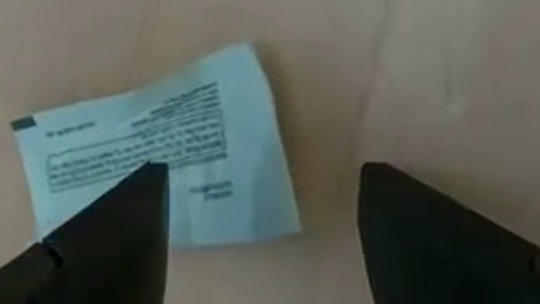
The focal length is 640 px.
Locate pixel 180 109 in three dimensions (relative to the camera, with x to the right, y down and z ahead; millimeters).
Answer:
(-17, -8, 121)

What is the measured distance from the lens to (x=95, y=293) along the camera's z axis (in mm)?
64

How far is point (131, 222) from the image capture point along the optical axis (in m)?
0.08

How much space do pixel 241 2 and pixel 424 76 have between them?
0.04 metres

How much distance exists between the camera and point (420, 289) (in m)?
0.09

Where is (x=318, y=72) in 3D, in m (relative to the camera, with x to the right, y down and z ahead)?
(0.008, -0.014, 0.115)

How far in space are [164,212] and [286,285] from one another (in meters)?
0.04

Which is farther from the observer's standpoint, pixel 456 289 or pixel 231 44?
pixel 231 44

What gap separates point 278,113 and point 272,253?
26mm

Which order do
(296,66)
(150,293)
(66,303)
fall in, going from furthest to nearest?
(296,66) → (150,293) → (66,303)

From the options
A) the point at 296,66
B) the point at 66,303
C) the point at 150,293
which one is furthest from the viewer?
the point at 296,66

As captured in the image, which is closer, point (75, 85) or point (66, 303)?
point (66, 303)

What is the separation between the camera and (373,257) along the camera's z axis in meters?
0.10

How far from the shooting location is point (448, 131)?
10.9cm

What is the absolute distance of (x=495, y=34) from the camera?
10.5 cm

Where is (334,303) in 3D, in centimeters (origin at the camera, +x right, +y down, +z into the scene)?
(1.1, 2.6, 11.9)

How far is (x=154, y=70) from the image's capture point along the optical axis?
0.12m

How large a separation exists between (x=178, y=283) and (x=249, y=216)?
0.070ft

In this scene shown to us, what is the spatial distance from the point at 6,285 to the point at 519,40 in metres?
0.08

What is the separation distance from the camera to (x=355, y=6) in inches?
4.38

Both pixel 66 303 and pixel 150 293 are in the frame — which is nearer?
pixel 66 303

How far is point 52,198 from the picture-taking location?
133 mm
